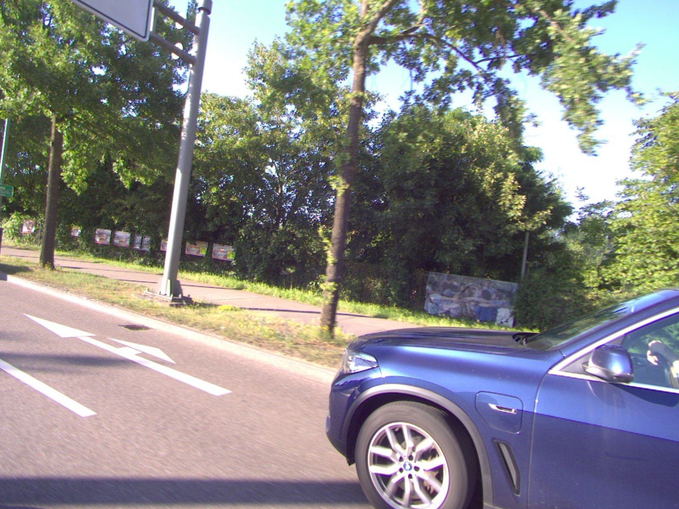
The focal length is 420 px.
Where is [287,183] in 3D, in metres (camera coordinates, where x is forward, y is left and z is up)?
(19.93, 2.51, 3.24)

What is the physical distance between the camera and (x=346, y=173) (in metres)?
7.45

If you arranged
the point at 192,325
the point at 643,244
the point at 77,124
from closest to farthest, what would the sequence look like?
1. the point at 192,325
2. the point at 77,124
3. the point at 643,244

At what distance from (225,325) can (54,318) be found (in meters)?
3.02

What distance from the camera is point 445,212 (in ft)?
51.9

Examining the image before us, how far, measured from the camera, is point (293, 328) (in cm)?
828

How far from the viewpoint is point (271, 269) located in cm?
1982

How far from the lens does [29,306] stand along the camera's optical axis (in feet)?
26.3

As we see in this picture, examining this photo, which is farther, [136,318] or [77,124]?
[77,124]

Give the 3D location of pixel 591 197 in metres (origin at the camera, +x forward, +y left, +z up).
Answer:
(18.90, -10.90, 2.35)

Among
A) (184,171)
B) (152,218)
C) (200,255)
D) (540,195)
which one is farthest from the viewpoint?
(200,255)

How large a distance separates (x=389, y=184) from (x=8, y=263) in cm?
1392

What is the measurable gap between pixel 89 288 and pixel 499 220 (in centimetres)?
1466

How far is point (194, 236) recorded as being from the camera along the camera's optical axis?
20486 mm

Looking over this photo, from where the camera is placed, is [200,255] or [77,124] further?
[200,255]

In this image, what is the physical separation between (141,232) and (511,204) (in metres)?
17.2

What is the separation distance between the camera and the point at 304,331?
7810 mm

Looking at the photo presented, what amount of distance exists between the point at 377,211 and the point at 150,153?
8758 mm

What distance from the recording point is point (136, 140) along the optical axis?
11974mm

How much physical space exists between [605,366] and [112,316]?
338 inches

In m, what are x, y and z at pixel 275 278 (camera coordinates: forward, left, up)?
(20.16, 3.13, -1.14)

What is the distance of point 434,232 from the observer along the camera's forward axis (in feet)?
53.3
